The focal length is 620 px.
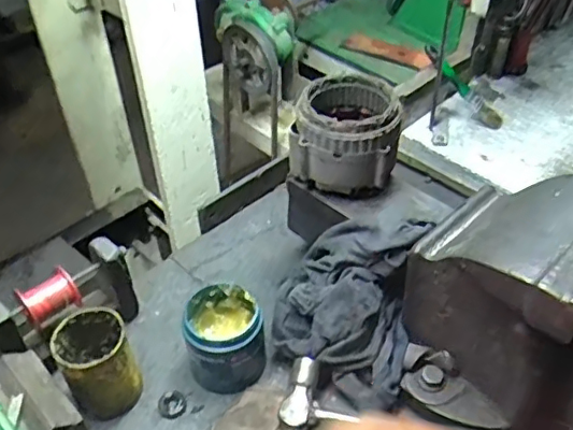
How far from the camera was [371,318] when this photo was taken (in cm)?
71.6

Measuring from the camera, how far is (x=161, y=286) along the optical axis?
866 millimetres

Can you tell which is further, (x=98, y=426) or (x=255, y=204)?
(x=255, y=204)

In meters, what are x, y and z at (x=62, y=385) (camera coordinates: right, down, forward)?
(-0.247, 0.189, 0.702)

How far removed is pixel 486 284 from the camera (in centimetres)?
57.9

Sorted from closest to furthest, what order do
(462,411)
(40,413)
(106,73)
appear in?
(40,413), (462,411), (106,73)

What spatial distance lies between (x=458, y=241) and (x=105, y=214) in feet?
2.791

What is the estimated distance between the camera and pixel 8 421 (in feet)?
2.087

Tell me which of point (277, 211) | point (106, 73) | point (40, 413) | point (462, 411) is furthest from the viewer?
point (106, 73)

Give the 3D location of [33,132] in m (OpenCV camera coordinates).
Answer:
(-0.809, -0.264, 2.037)

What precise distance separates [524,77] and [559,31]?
27.0 centimetres

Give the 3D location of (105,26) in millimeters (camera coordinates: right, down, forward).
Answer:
(-304, -318, 1065)

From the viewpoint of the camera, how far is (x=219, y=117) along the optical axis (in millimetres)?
1296

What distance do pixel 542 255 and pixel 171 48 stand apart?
0.558m

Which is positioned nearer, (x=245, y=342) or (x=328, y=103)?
(x=245, y=342)

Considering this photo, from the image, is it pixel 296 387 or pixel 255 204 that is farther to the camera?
pixel 255 204

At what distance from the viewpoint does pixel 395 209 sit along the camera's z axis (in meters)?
0.756

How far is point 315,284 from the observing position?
75.0 centimetres

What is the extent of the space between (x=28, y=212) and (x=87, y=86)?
1.209m

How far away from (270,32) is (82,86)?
0.347 m

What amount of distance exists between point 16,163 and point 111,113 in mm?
1076

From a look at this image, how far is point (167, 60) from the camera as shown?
86.2 cm

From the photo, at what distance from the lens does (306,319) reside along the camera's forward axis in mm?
738
